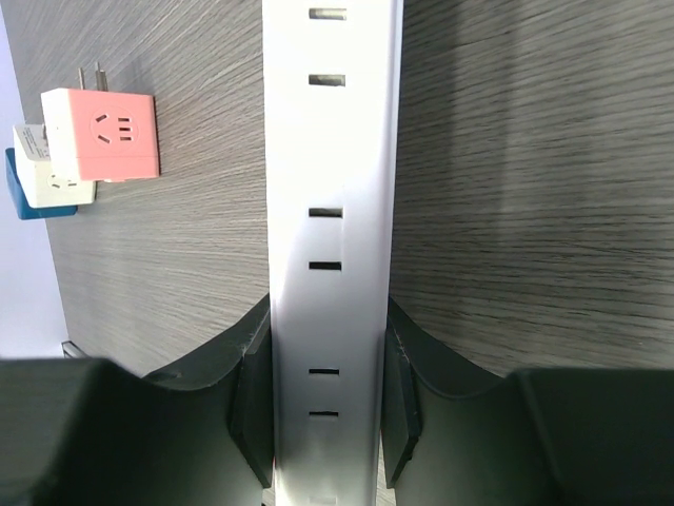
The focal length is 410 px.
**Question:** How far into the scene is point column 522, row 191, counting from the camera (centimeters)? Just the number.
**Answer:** 12.5

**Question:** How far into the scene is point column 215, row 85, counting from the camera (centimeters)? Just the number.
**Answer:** 23.6

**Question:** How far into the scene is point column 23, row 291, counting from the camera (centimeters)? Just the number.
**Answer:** 68.7

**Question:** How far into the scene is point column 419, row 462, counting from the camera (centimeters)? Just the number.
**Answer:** 7.4

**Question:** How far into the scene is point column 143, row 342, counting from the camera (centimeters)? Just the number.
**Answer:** 41.1

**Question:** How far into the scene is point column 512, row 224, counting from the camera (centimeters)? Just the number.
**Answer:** 12.9

